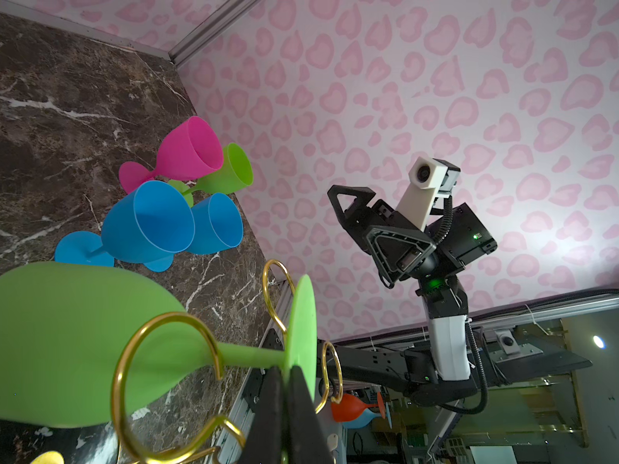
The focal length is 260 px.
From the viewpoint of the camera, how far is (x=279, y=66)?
696 millimetres

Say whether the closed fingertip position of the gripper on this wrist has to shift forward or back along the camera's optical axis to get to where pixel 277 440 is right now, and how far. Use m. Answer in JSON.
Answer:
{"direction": "back", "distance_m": 0.031}

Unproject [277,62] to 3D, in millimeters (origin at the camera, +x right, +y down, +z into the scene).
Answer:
(-90, -425, 691)

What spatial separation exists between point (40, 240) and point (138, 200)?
135 millimetres

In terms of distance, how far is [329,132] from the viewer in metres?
0.742

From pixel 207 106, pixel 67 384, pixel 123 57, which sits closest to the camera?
pixel 67 384

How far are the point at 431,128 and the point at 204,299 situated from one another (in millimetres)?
677

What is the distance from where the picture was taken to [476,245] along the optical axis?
39.7 centimetres

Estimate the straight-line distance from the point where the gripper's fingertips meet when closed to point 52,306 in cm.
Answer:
11.6

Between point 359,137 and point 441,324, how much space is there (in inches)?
19.05

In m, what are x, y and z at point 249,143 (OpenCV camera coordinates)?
(-0.188, -0.253, 0.782)

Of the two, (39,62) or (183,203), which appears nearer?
(183,203)

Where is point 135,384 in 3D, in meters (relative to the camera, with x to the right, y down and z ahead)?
(-0.076, 0.062, 0.105)

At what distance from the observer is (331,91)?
2.306 ft

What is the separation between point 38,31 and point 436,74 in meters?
0.784

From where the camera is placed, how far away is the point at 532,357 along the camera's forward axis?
2.478ft

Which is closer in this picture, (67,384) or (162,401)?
(67,384)

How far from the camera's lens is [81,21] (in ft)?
1.456

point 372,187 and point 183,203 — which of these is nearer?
point 183,203

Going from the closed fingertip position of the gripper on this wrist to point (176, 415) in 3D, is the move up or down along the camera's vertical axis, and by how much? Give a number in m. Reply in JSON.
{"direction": "down", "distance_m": 0.226}

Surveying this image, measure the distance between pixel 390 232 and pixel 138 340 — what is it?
0.257 m

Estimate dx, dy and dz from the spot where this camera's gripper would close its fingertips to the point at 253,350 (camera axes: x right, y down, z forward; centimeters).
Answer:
(-1.6, 0.2, 2.8)

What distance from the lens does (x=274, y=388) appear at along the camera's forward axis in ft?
0.261

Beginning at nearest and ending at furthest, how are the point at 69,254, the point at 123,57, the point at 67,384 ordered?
the point at 67,384
the point at 69,254
the point at 123,57

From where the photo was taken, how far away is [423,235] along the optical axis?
31.6cm

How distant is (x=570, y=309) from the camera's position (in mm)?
773

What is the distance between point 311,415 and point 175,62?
886mm
